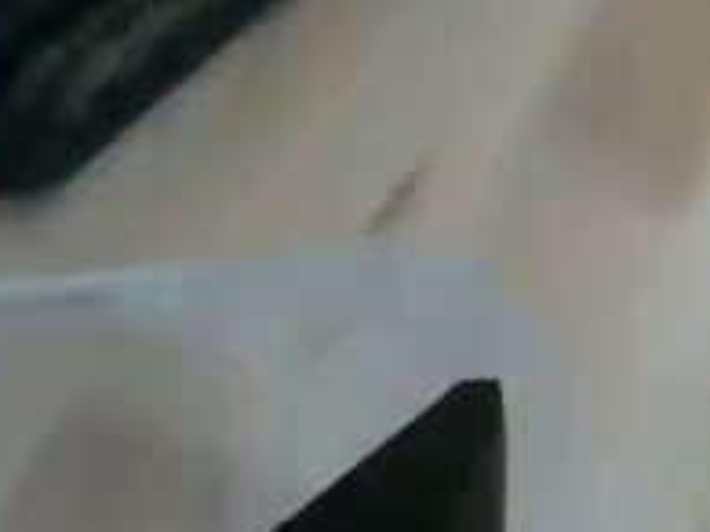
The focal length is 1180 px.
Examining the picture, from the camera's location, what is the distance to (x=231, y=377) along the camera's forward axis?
184 mm

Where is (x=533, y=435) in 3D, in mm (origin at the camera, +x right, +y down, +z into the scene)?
(32, 30, 205)

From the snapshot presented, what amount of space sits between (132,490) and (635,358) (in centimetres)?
9.1

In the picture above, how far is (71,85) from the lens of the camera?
0.449 feet

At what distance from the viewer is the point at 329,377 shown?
7.48 inches

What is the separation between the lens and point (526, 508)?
0.671 feet

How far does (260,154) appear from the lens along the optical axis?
7.28 inches

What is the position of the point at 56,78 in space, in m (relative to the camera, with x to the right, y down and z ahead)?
(-0.033, -0.021, 0.138)

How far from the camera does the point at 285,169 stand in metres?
0.187

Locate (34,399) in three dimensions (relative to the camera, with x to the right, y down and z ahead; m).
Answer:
(-0.043, 0.018, 0.173)

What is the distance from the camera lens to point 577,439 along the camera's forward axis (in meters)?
0.208

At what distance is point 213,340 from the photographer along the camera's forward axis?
18.3cm

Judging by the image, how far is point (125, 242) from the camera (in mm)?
178
